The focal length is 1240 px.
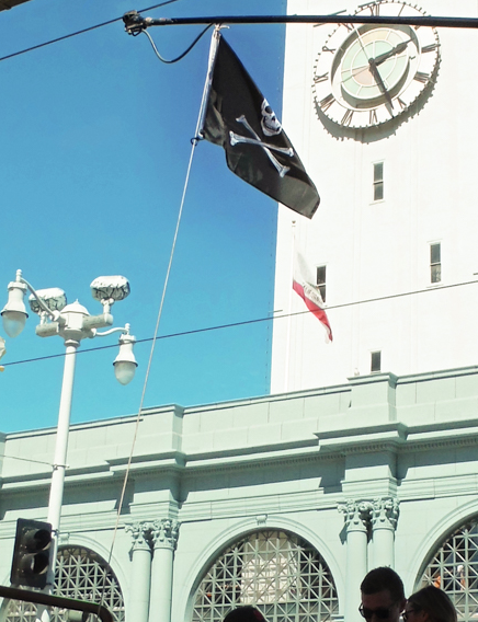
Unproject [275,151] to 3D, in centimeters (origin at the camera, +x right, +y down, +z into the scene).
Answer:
(42, -183, 1432)

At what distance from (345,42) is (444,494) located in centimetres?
2158

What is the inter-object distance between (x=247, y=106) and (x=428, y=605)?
30.6 feet

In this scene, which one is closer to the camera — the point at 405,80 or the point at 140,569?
the point at 140,569

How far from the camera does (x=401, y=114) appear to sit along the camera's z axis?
1765 inches

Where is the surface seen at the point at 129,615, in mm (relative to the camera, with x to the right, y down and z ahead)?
(-2960, 8293, 33466)

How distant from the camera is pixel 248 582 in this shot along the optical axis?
32.9m

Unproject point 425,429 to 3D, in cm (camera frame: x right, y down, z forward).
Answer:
(467, 298, 3116)

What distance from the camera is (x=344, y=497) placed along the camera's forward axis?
104 feet

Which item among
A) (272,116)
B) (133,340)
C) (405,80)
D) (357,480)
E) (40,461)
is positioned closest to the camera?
(272,116)

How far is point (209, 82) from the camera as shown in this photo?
45.5ft

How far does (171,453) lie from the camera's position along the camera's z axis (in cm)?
3433

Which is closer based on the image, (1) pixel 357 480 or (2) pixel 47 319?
(2) pixel 47 319

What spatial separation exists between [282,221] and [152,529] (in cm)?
1569

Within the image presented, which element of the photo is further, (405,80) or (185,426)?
(405,80)

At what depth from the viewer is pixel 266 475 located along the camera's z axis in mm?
33599

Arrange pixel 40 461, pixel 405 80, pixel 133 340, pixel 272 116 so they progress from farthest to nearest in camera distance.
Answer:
1. pixel 405 80
2. pixel 40 461
3. pixel 133 340
4. pixel 272 116

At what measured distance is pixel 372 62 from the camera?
4531 centimetres

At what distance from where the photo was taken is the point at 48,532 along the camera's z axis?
15950 mm

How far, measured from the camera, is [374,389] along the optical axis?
32474 millimetres

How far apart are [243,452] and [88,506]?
5545 mm

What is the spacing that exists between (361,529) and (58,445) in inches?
428

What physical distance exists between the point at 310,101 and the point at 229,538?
65.4ft
